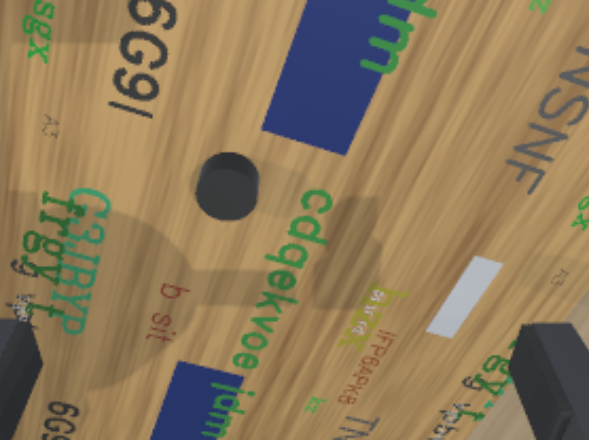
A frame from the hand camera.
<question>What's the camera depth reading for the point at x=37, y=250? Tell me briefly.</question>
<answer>The camera is 214 mm from the point at x=37, y=250.</answer>
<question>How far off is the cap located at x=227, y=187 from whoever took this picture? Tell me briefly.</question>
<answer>I'd estimate 185 mm.</answer>
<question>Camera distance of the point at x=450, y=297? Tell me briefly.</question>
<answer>226 mm or so.</answer>
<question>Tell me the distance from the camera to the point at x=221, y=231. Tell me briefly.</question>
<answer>I'd say 209 mm.</answer>
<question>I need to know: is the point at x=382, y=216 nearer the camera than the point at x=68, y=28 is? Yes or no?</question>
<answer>no</answer>
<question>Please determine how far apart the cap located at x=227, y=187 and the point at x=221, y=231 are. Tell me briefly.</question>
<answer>Straight line: 28 mm.</answer>
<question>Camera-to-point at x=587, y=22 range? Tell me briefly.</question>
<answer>Close to 167 mm.</answer>
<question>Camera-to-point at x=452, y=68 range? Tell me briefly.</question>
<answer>Somewhere near 175 mm.</answer>
